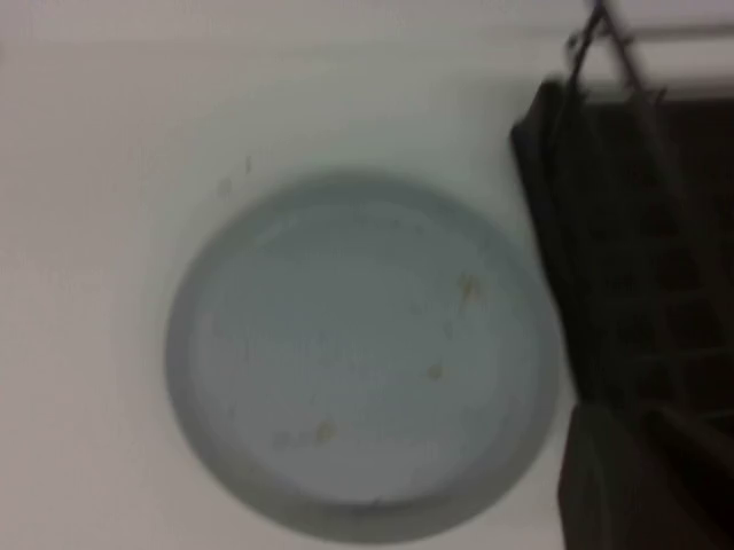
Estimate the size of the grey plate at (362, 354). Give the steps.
Actual span ≈ 18.3 cm
Edges: (245, 214), (481, 509)
Span in the image = √((481 - 245)² + (509 - 214)²) = 378 px
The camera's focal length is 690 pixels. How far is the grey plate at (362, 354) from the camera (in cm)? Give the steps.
Distance from the camera = focal length × actual span / span in the image = 690 × 18.3 / 378 = 33.4 cm
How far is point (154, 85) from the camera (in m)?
0.39
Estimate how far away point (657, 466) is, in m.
0.09
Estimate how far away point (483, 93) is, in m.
0.40
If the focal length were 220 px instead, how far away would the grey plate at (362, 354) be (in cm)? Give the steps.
Distance from the camera = focal length × actual span / span in the image = 220 × 18.3 / 378 = 10.7 cm
